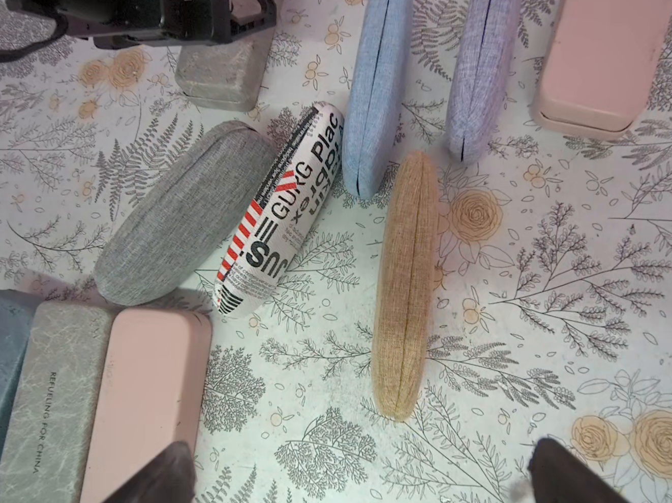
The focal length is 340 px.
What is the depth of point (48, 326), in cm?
25.7
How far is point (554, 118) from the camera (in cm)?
25.9
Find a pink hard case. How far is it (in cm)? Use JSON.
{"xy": [602, 49], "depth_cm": 23.8}
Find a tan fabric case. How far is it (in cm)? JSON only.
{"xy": [406, 286], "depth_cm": 19.7}
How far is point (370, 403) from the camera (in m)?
0.254
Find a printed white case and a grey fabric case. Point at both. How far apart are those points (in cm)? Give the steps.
Printed white case: pixel (279, 207), depth ≈ 23.6 cm
Grey fabric case: pixel (185, 211), depth ≈ 25.1 cm
Difference in the image plane ≈ 7.3 cm
Depth difference = 25.1 - 23.6 = 1.5 cm
Distance = √(difference in the image plane² + depth difference²) = √(7.3² + 1.5²) = 7.5 cm
